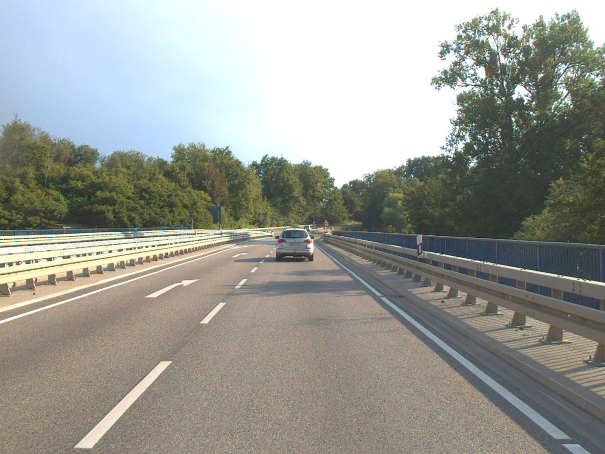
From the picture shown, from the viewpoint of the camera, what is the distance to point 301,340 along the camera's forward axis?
8.84m

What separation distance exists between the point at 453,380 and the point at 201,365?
2.71m

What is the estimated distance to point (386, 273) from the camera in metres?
19.3

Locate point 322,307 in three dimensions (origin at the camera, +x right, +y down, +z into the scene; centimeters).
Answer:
(38, 144, 1224)

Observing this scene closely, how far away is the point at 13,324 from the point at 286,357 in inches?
186

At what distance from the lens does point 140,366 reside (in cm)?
718

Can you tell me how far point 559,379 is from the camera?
6.23 metres

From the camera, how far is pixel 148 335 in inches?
363

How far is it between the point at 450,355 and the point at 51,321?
628cm

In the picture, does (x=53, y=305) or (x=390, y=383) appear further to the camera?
(x=53, y=305)

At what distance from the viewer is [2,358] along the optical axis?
750cm

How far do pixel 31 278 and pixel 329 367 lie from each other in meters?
12.2

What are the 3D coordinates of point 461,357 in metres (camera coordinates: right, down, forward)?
(1.90, 1.48, 7.71)

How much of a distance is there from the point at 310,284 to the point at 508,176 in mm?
66481

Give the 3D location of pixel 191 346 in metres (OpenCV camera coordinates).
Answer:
(-1.45, 1.48, 8.44)

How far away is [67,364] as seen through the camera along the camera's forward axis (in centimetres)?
719

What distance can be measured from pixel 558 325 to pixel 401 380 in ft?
9.01

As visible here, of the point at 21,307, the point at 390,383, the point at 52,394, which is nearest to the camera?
the point at 52,394

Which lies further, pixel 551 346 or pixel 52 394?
pixel 551 346

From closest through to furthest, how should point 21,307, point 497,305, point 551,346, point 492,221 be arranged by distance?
point 551,346
point 497,305
point 21,307
point 492,221

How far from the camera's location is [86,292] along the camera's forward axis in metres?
14.5

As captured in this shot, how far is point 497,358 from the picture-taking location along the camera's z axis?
7673 mm
